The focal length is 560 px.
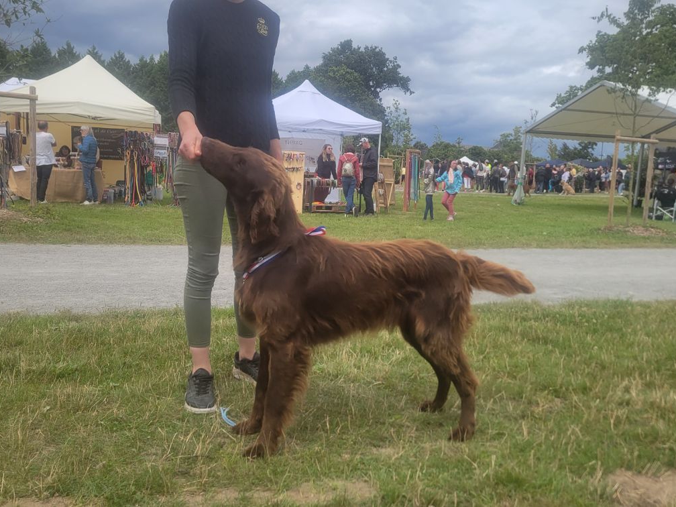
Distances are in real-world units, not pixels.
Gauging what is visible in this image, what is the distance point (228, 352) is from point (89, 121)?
1851cm

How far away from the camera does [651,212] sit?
18.6 meters

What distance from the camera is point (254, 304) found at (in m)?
2.70

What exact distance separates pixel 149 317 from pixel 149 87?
72.5 m

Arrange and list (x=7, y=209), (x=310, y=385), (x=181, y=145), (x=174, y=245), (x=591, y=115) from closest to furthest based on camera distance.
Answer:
1. (x=181, y=145)
2. (x=310, y=385)
3. (x=174, y=245)
4. (x=7, y=209)
5. (x=591, y=115)

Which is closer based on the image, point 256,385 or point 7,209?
point 256,385

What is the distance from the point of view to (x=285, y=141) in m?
18.2

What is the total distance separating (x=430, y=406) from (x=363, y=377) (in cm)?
60

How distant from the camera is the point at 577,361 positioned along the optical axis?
4.06m

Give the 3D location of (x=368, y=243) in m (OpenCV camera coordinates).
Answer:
(0.16, -0.05, 2.99)

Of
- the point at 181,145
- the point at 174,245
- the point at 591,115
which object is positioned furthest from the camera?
the point at 591,115

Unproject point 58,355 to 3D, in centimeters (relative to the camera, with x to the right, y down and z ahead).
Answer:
(-196, 72, 389)

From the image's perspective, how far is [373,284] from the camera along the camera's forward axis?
9.19ft

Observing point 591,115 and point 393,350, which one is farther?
point 591,115

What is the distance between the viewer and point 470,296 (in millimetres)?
2996

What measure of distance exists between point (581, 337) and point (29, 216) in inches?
392

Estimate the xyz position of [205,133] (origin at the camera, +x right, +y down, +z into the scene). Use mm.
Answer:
(-761, -688, 3197)

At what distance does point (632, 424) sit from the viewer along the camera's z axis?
3.09 meters

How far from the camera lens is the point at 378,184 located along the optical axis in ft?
55.6

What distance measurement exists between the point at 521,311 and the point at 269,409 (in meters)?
3.49

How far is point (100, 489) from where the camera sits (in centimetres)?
232

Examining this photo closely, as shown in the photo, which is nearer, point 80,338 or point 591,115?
point 80,338

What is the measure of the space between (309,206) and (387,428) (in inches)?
494
